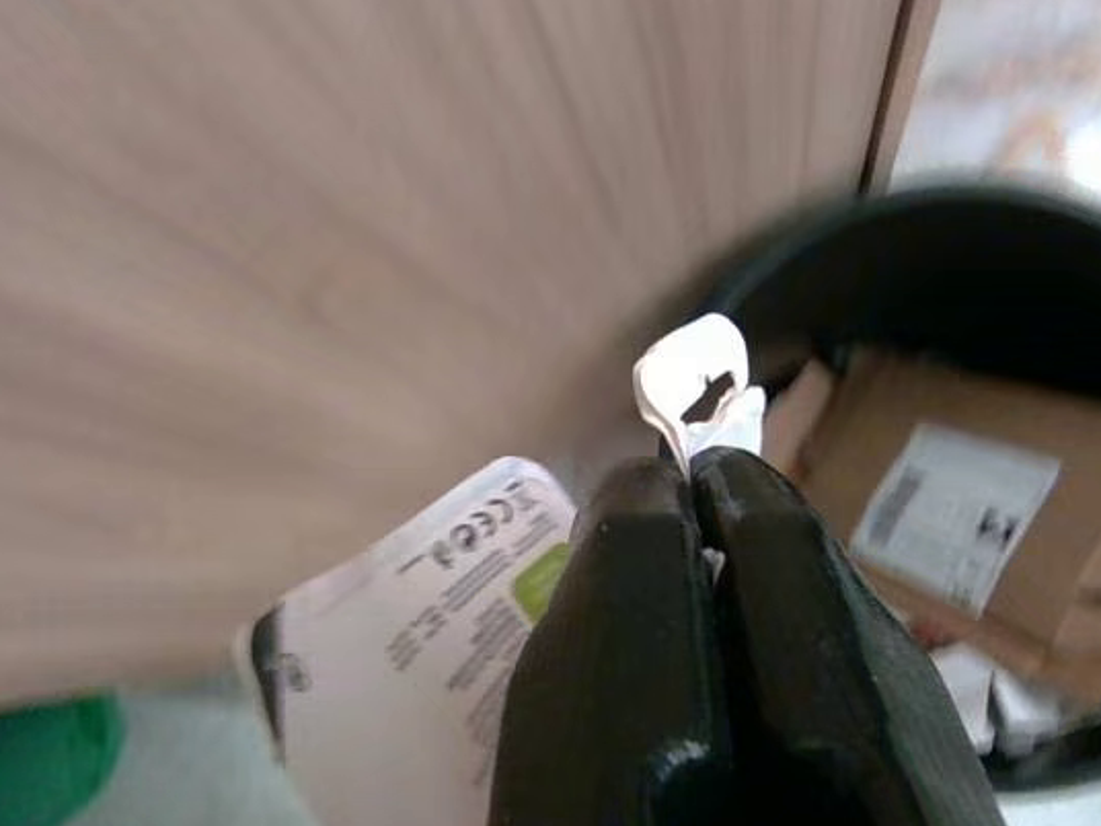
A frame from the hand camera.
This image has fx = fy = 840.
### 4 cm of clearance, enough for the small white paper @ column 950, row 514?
No

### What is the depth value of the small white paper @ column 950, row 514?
45.4 cm

